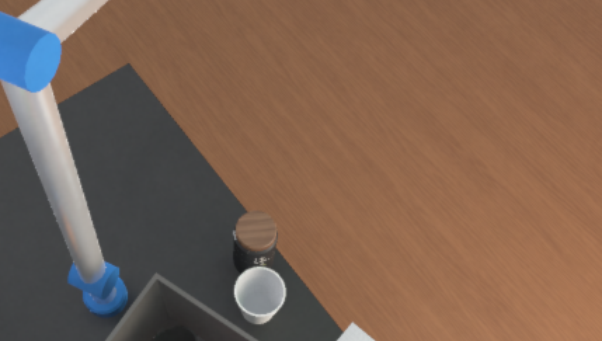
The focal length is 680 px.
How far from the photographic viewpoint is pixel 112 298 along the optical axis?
3.682 ft

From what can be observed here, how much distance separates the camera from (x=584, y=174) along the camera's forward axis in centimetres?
221.0

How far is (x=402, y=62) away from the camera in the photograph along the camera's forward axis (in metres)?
2.33

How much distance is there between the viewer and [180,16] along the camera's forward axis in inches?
92.13

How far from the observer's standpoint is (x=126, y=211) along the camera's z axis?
1.24 meters

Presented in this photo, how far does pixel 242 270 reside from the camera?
3.868ft

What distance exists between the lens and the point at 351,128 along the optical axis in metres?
2.21

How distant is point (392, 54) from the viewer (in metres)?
2.35
